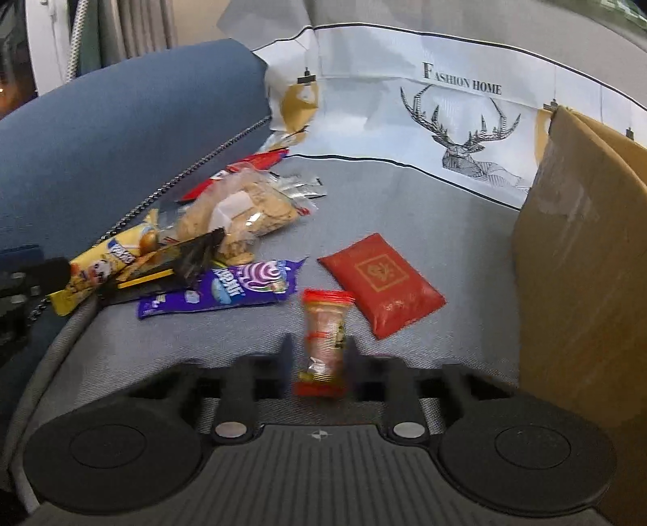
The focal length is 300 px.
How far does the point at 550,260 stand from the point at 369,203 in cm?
16.0

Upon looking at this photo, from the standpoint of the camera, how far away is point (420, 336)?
172 millimetres

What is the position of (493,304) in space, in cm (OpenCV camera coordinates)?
(12.0, 2.2, 18.6)

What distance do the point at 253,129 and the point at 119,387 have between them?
0.344m

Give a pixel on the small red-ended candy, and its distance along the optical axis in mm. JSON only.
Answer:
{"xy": [325, 336], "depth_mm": 128}

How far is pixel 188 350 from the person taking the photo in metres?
0.168

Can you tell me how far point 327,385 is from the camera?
0.391ft

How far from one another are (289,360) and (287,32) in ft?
1.436

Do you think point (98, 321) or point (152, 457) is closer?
point (152, 457)

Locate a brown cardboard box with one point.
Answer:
(581, 258)

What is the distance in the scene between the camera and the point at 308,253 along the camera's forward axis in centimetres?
22.6

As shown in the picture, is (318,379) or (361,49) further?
(361,49)

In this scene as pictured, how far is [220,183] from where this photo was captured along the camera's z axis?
21.5cm

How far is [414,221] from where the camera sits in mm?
244

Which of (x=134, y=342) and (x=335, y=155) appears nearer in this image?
(x=134, y=342)

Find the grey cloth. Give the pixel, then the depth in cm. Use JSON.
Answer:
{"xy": [424, 227], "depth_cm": 23.8}

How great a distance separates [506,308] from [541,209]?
7.8 cm

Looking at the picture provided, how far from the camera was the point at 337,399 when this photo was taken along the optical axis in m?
0.143

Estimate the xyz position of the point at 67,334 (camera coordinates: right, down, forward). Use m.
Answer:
(-0.189, 0.046, 0.163)

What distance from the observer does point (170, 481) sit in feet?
0.127
